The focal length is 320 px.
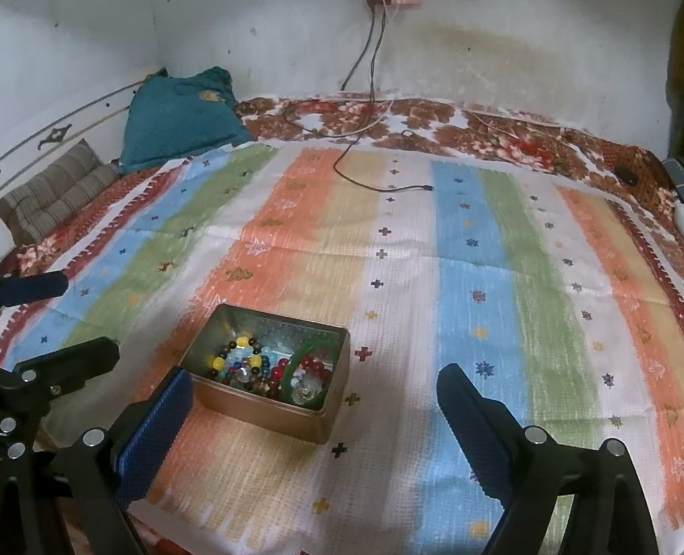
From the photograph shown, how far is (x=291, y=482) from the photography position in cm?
23.2

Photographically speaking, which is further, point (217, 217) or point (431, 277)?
point (217, 217)

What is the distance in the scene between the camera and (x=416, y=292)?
0.409m

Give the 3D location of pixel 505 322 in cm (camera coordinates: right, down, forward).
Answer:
(21.0, 5.5, 37.1)

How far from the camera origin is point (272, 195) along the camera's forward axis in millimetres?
601

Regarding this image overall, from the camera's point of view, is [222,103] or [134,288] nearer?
[134,288]

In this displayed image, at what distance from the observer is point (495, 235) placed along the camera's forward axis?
0.499 m

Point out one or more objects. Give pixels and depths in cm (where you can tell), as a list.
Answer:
- metal tin [269,416]: 25.0 cm
- green bangle [293,366]
- floral bedspread [478,127]: 83.9 cm

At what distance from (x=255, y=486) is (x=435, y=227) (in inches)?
17.76

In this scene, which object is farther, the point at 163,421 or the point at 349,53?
the point at 349,53

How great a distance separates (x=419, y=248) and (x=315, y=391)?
0.270 m

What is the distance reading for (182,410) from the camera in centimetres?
9.3

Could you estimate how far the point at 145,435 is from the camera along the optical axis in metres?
0.069

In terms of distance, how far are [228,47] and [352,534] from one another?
139.2 cm

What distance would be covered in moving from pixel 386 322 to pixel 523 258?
267mm

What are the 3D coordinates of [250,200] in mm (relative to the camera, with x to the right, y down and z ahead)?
(-174, -150, 590)

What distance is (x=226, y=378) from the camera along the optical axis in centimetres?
31.2

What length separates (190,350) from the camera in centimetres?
27.2
